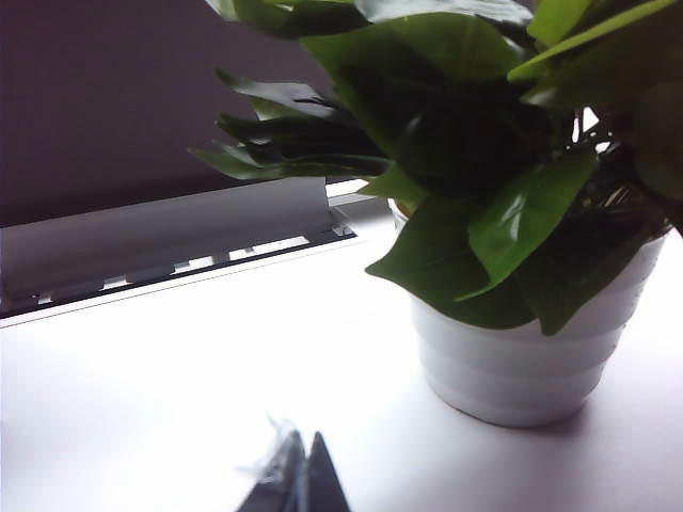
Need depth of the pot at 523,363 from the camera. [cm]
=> Approximately 27.4 cm.
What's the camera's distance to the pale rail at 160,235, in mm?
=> Approximately 559 mm.
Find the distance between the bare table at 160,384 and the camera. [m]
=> Approximately 0.366 m.
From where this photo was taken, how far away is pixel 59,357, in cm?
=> Approximately 40.2 cm.
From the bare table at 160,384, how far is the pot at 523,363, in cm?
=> Approximately 25.9 cm.
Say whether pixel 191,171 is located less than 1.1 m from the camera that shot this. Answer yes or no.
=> Yes.
